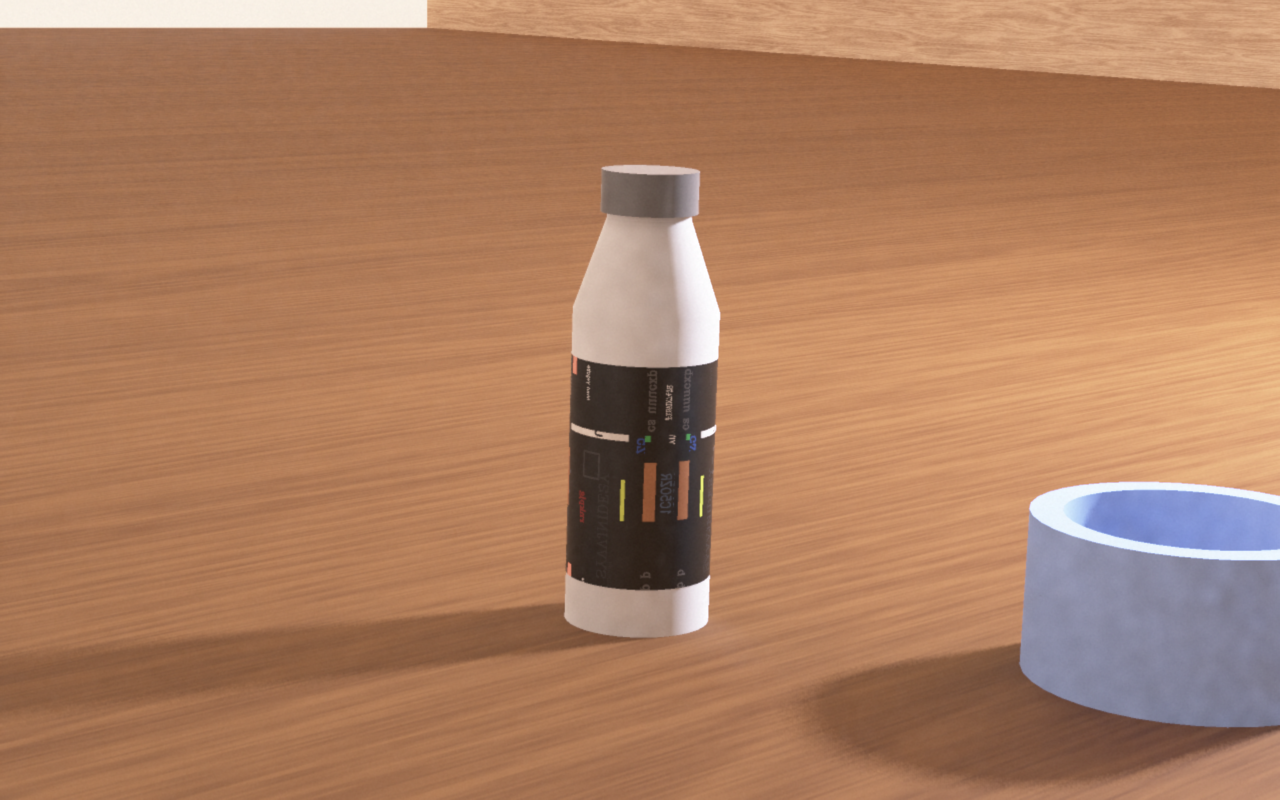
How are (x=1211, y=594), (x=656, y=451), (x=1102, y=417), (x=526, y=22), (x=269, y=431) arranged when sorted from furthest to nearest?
1. (x=526, y=22)
2. (x=1102, y=417)
3. (x=269, y=431)
4. (x=656, y=451)
5. (x=1211, y=594)

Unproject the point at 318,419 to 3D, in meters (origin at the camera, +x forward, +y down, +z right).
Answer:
(1.037, 0.009, -0.141)

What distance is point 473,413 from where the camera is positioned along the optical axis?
3.482 ft

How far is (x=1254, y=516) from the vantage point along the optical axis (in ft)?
2.372

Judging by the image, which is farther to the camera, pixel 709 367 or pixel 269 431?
pixel 269 431

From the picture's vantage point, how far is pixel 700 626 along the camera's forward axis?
73.6 centimetres

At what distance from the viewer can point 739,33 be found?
16.755ft

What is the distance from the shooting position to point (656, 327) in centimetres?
70.6

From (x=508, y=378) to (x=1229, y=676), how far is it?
55.3 centimetres

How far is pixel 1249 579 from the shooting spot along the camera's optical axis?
0.649m

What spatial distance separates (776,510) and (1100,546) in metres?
0.246

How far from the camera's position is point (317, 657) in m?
0.693

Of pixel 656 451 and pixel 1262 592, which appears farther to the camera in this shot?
pixel 656 451

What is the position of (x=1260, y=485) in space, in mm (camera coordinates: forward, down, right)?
(966, 35, 254)

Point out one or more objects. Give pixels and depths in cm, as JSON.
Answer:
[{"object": "bottle", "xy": [642, 414], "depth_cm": 71.1}]

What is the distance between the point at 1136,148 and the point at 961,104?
0.742 m

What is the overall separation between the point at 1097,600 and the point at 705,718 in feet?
0.381

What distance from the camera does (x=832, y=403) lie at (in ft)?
3.650
